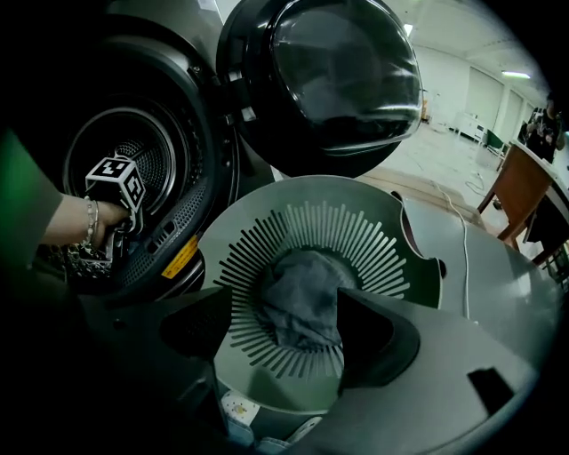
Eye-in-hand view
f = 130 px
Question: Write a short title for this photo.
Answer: Reaching Into a Laundry Machine

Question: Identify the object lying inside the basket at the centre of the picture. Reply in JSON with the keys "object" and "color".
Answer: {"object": "crumpled cloth", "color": "dark grey-blue"}

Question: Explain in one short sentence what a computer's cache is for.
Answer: A cache keeps frequently used data close at hand so it can be accessed faster.

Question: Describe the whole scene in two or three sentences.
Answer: A hand wearing a bracelet reaches into the open drum of a front-loading laundry machine, next to a device covered in black and white markers. In front of the machine is a slotted, pale green basket with a dark cloth in it. A bright room with white walls, a wooden desk and someone in the distance can be seen on the right.

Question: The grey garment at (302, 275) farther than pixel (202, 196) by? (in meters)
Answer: Close to 0.067 m.

